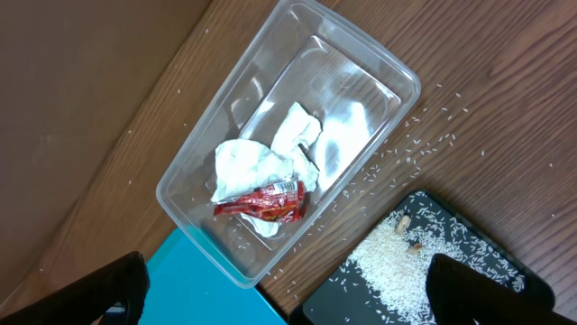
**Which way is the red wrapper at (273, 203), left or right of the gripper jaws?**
Left, judging by the image.

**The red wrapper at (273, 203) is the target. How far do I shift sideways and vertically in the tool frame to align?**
Shift 0.019 metres to the left and 0.155 metres down.

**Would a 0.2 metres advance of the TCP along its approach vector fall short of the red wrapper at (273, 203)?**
yes

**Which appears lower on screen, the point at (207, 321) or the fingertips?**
The point at (207, 321) is lower in the photo.

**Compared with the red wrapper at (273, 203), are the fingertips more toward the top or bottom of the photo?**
The fingertips are nearer the bottom of the photo than the red wrapper at (273, 203).

